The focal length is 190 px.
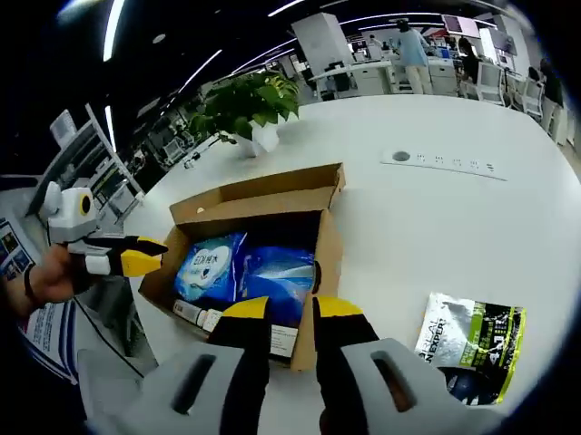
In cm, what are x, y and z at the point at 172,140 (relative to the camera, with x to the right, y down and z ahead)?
(-339.6, -211.2, 443.9)

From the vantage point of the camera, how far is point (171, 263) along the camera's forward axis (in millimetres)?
294

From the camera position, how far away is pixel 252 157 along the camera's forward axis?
2.137ft

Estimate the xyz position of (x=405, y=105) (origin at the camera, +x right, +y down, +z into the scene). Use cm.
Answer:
(42.0, -40.2, 52.9)

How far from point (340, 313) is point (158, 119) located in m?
6.949

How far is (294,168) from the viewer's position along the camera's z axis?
472 millimetres

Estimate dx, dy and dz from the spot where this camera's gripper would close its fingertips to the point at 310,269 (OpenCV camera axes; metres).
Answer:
(0.008, 0.001, 0.060)

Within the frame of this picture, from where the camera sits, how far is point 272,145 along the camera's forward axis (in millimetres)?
633

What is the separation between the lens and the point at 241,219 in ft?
0.805

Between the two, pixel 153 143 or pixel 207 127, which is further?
pixel 153 143

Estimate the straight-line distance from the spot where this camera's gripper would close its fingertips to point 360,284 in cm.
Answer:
11.5

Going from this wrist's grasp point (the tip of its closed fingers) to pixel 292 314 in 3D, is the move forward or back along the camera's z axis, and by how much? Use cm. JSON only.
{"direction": "forward", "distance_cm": 3.3}

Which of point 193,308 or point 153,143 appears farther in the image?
point 153,143

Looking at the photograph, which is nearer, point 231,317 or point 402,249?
point 231,317

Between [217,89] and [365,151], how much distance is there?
429 millimetres

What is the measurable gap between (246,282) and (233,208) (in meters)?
0.172

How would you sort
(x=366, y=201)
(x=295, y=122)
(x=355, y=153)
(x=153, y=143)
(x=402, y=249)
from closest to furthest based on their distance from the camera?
(x=402, y=249)
(x=366, y=201)
(x=355, y=153)
(x=295, y=122)
(x=153, y=143)

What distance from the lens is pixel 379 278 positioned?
8.06 inches

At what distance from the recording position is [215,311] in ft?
0.595

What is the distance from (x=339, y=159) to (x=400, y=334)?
1.232ft

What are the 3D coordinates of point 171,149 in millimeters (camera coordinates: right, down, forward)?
(-3400, -1851, 4417)

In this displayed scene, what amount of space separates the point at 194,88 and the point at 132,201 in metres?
5.205

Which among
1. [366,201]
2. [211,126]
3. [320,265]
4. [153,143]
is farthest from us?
[153,143]

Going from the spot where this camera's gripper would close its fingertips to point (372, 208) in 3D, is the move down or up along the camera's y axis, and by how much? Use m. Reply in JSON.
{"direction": "up", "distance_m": 0.064}

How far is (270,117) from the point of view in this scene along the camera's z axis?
1.716 ft

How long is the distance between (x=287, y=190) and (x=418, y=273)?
10.77 inches

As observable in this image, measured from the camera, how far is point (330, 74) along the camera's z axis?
2596mm
